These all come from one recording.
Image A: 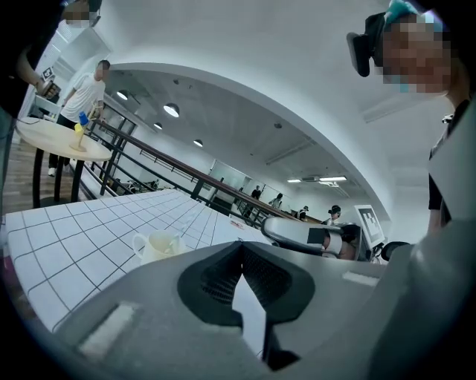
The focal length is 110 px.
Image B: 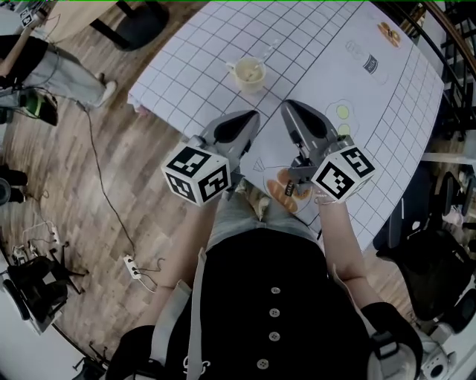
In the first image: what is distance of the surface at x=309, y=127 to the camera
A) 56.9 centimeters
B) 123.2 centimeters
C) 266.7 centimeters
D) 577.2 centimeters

B) 123.2 centimeters

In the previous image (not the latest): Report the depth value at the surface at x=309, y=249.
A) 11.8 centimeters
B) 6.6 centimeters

A) 11.8 centimeters

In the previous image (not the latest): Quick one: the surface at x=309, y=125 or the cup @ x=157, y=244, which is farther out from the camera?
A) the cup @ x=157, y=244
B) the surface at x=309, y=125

B) the surface at x=309, y=125

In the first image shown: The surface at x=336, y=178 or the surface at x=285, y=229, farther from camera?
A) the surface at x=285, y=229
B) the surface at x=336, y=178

B) the surface at x=336, y=178

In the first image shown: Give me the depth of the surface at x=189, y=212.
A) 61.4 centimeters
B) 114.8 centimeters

A) 61.4 centimeters

